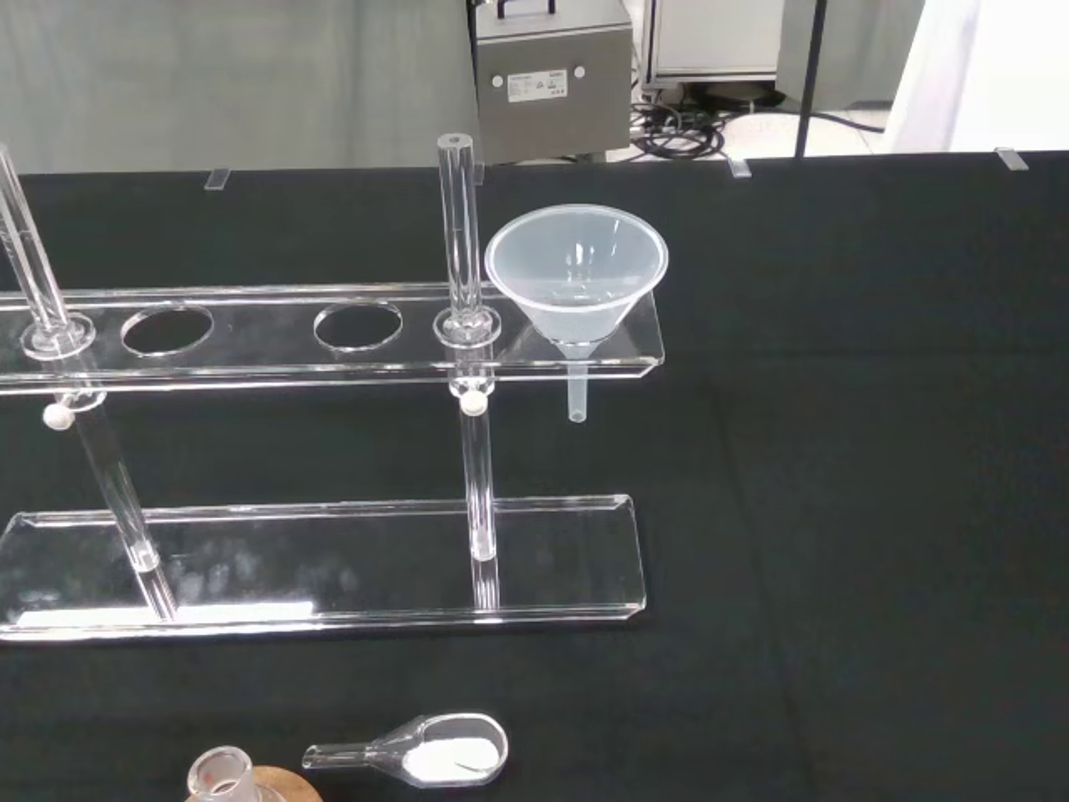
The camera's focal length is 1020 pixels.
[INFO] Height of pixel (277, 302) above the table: 18 centimetres
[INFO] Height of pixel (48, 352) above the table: 19 centimetres
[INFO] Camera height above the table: 49 centimetres
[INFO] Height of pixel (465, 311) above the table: 19 centimetres
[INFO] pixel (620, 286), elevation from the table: 20 centimetres
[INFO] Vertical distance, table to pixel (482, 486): 7 centimetres
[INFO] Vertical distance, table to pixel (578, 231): 22 centimetres
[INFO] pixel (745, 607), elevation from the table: 0 centimetres
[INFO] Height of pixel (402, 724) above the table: 0 centimetres
